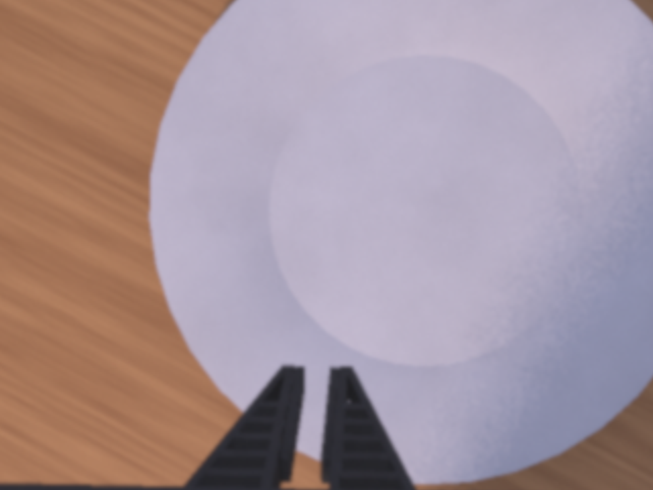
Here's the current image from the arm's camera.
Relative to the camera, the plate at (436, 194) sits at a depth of 30.9 cm.
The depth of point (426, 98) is 30.5 cm.
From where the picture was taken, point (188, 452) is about 34.0 cm away.
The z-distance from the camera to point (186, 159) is 31.3 cm.
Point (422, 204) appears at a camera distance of 31.0 cm.
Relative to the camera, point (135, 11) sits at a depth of 32.2 cm.
